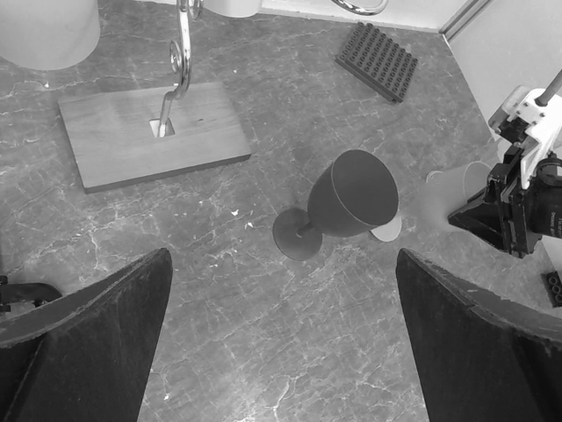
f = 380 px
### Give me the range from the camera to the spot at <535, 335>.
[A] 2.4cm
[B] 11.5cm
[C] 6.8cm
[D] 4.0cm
C

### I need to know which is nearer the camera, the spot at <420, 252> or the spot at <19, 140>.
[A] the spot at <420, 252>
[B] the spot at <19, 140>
B

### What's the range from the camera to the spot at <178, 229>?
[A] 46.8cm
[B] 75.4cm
A

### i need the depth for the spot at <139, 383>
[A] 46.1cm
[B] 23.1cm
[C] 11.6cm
C

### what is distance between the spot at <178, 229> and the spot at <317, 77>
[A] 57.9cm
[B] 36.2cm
B

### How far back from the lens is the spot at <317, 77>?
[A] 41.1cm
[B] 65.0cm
B

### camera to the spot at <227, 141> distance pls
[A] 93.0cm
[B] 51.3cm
B

